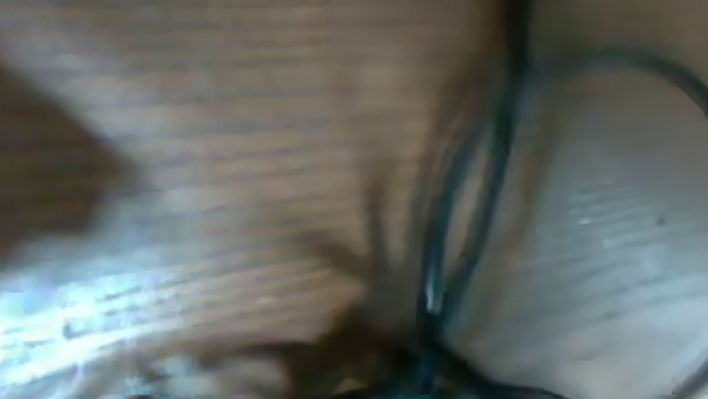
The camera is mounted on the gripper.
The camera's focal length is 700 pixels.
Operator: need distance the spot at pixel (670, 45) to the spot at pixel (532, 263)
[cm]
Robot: That's roughly 6.8 centimetres.
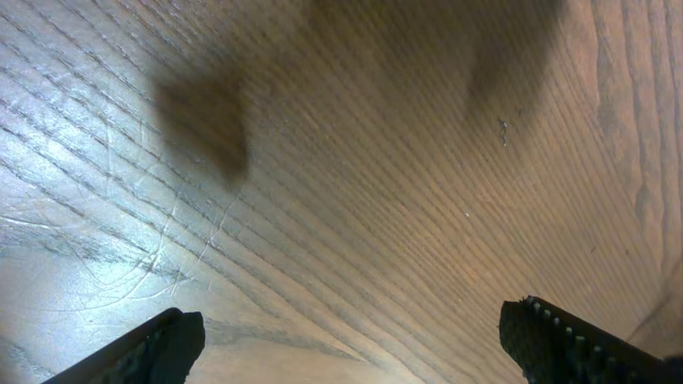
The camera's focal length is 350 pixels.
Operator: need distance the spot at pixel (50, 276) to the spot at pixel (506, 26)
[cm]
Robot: That's roughly 19.5 centimetres.
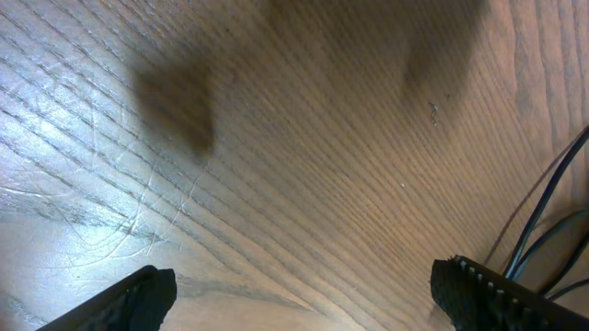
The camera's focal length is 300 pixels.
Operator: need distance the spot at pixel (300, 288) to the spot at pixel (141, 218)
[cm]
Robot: That's roughly 10.1 centimetres.
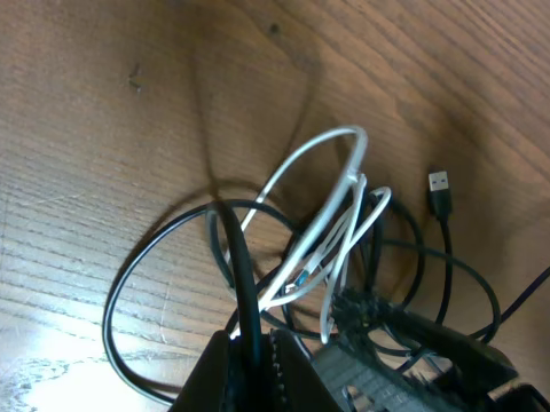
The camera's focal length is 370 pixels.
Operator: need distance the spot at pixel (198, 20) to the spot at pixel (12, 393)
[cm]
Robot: That's roughly 21.9 centimetres.
